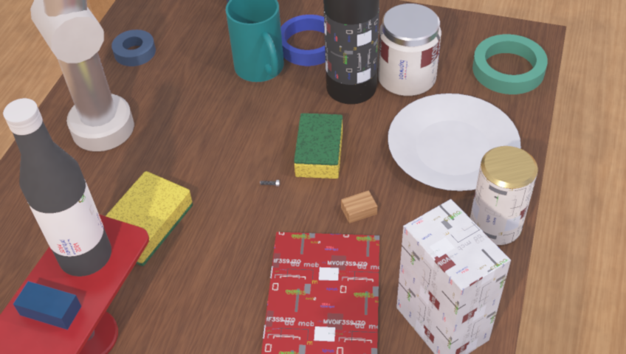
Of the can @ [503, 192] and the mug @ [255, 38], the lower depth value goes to the can.
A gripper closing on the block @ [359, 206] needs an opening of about 4.3 centimetres.
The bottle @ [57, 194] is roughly 5.8 centimetres across.
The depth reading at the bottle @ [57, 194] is 78.2 centimetres.
